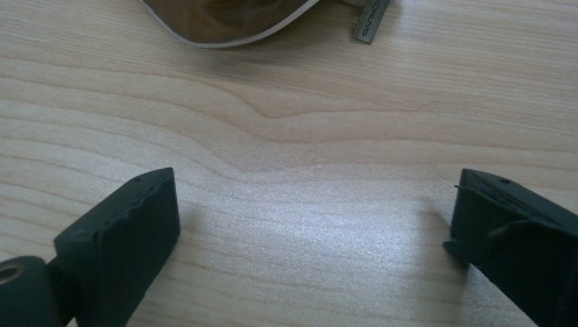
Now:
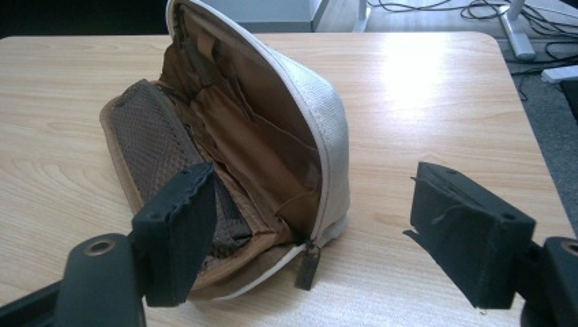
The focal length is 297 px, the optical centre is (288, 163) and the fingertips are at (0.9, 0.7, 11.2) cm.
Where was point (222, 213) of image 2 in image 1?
out of view
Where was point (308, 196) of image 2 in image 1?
out of view
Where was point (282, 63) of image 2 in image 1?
out of view
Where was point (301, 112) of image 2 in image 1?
out of view
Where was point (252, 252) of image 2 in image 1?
out of view
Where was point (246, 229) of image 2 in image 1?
out of view
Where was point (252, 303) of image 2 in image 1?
[296, 56]
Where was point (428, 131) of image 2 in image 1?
out of view
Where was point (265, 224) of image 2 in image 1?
out of view
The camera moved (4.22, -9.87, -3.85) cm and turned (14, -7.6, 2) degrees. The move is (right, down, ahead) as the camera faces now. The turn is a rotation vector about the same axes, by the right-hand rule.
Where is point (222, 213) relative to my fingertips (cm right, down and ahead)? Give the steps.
In image 1: out of view, so can't triangulate
Estimated depth ≈ 15.7 cm
Right of the camera = (x - centre x) · depth / focal length = (222 - 288) · 15.7 / 297 = -3.5 cm
Down from the camera = (y - centre y) · depth / focal length = (213 - 163) · 15.7 / 297 = 2.6 cm
Offset = (right, down, depth) - fingertips = (-3.5, 2.6, 15.7) - (0.9, 0.7, 11.2) = (-4.4, 1.9, 4.5) cm
Between the fingers? no
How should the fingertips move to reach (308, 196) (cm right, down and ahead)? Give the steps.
In image 1: out of view, so can't triangulate
Estimated depth ≈ 14.6 cm
Right of the camera = (x - centre x) · depth / focal length = (308 - 288) · 14.6 / 297 = 1.0 cm
Down from the camera = (y - centre y) · depth / focal length = (196 - 163) · 14.6 / 297 = 1.6 cm
Offset = (right, down, depth) - fingertips = (1.0, 1.6, 14.6) - (0.9, 0.7, 11.2) = (0.1, 0.9, 3.4) cm
Between the fingers? no
